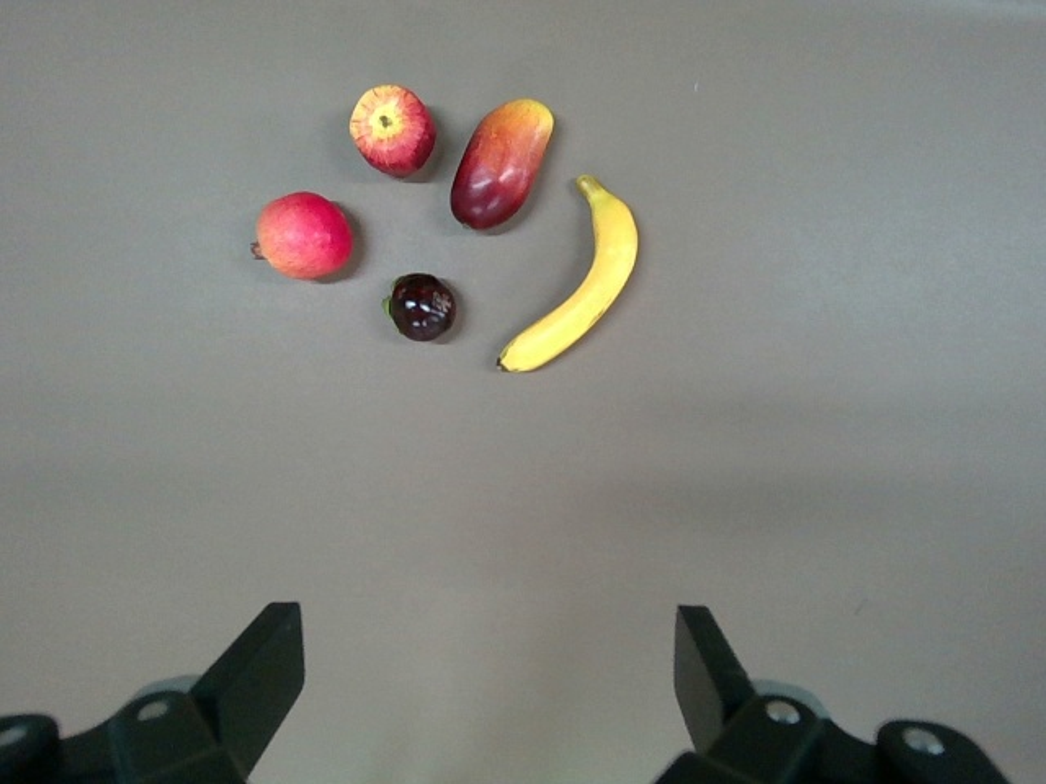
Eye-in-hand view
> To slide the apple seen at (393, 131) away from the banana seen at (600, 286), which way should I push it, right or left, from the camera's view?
left
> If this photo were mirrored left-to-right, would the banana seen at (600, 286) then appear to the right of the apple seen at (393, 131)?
no
